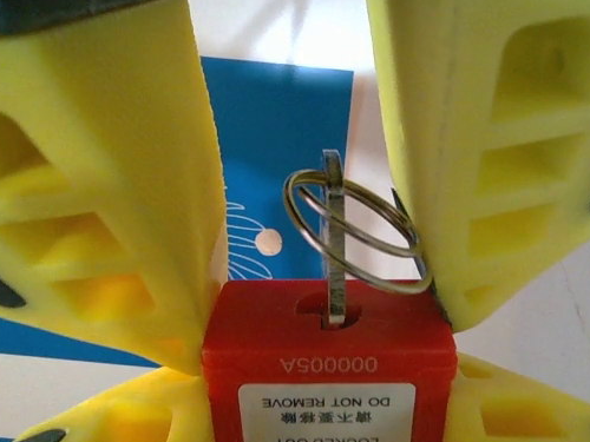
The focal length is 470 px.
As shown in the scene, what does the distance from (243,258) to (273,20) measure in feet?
0.996

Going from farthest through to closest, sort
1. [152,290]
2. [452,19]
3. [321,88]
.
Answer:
[321,88], [152,290], [452,19]

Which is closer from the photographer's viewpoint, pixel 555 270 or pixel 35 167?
pixel 35 167

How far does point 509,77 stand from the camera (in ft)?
0.144

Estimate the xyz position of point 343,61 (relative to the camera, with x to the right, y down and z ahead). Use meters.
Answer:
(0.061, -0.198, 0.566)

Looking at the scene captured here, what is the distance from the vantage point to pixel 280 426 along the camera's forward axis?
0.072 m

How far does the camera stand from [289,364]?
0.224ft

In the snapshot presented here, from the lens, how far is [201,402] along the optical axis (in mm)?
73

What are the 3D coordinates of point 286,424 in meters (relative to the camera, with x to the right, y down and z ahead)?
(-0.001, 0.031, 0.072)

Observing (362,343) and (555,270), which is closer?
(362,343)

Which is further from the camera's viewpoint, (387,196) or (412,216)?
(387,196)

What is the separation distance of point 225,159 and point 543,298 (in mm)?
410

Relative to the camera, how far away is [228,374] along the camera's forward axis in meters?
0.070

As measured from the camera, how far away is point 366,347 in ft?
0.222

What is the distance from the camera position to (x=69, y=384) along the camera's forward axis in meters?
0.637

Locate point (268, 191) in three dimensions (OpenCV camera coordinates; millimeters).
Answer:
(-33, -38, 599)

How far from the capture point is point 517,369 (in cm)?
33.6

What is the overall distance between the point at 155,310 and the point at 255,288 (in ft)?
0.083

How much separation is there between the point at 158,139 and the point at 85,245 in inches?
0.53

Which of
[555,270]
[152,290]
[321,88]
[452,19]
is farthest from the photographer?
[321,88]

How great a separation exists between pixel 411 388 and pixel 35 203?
5.5 cm

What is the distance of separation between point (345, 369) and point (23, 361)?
0.692 m

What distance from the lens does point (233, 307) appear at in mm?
78
